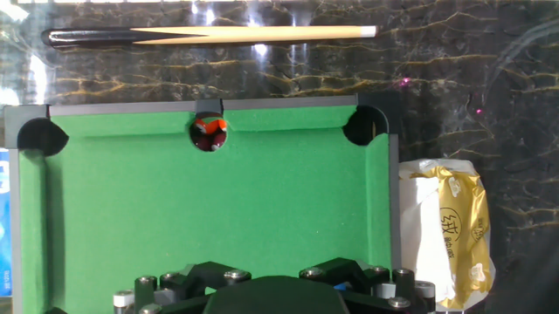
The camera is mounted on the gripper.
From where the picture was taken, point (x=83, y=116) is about 34.7 centimeters away.
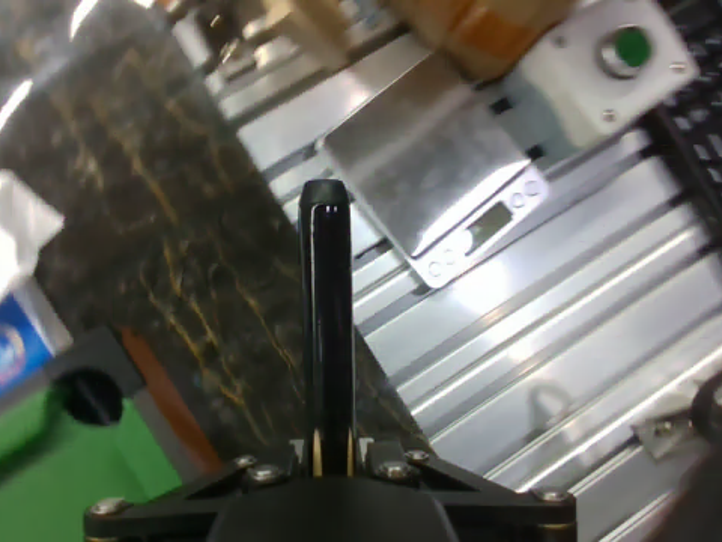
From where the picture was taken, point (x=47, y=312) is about 39.3 centimeters away.
